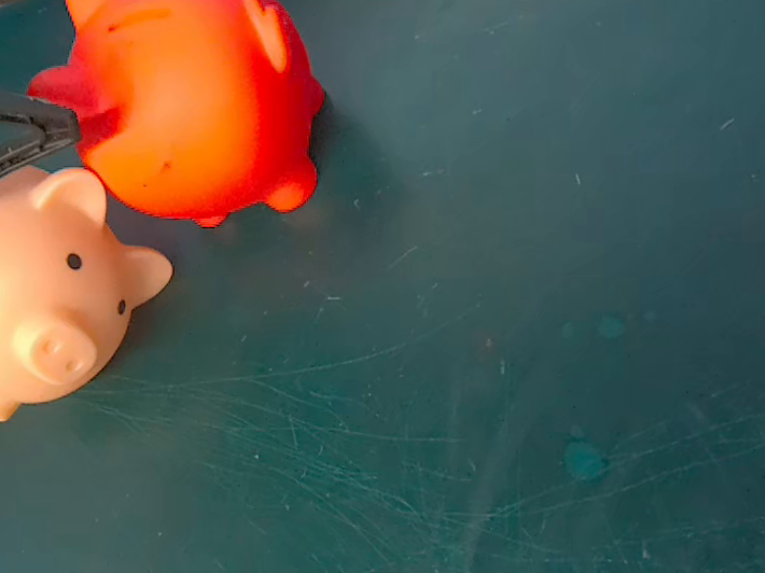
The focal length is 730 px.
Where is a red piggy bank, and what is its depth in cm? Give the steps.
Location: (190, 86)
Endpoints: (32, 81), (321, 107)
Span in the image = sqrt((321 - 32)^2 + (107 - 81)^2) = 290 px
True span ≈ 13.1 cm
Distance = focal length * true span / span in the image = 730 * 13.1 / 290 = 33.0 cm
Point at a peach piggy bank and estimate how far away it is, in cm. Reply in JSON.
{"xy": [17, 288], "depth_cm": 32.4}
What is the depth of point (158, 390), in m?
0.364
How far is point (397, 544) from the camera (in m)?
0.274
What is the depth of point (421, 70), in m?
0.353
